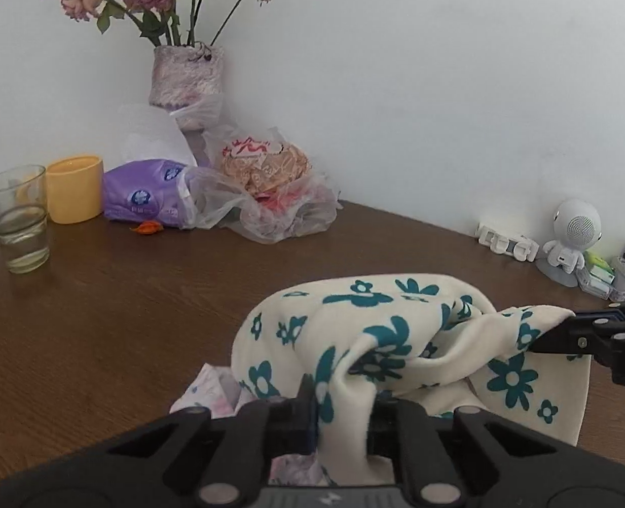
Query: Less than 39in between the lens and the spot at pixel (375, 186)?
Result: Yep.
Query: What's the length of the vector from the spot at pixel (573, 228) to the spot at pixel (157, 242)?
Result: Estimated: 24in.
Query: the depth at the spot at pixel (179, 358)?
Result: Its depth is about 12in.
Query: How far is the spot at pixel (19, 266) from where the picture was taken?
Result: Around 14in.
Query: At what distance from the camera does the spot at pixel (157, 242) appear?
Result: The depth is 18in.
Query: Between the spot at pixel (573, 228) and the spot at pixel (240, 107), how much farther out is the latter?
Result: 6in more distance.
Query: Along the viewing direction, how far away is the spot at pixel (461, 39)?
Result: Maybe 19in.
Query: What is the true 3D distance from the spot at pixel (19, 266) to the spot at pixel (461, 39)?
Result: It's about 27in.
